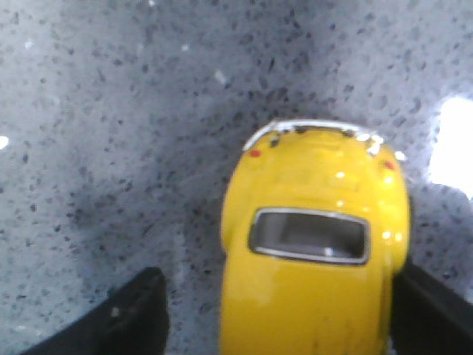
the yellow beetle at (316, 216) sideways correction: right by 0.8 cm
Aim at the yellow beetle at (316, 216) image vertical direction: up
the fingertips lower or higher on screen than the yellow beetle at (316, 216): lower
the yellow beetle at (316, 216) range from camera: 8.4 cm
